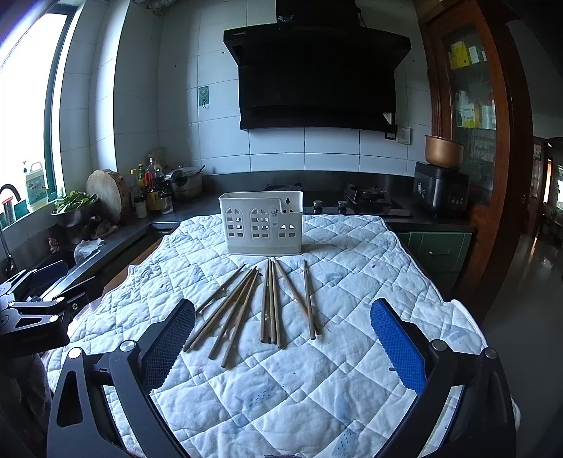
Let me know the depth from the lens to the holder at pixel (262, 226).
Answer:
roughly 0.495m
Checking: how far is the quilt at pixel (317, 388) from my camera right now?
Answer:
roughly 0.218m
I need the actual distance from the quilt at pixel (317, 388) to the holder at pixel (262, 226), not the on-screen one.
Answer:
roughly 0.360m
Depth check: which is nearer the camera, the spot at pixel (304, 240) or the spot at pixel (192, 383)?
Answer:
the spot at pixel (192, 383)
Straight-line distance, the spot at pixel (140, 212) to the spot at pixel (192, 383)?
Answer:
roughly 0.984m
